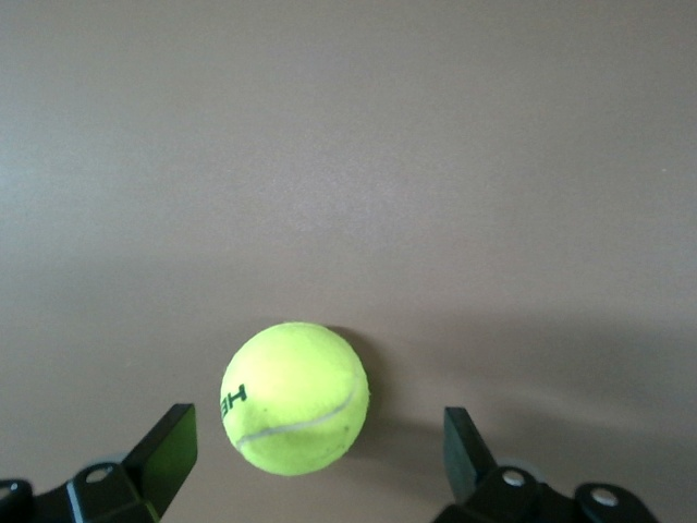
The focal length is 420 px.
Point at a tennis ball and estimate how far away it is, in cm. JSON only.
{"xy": [294, 389], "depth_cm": 16.1}
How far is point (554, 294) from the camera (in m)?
0.193
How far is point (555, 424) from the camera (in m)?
0.193
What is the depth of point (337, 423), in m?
0.165
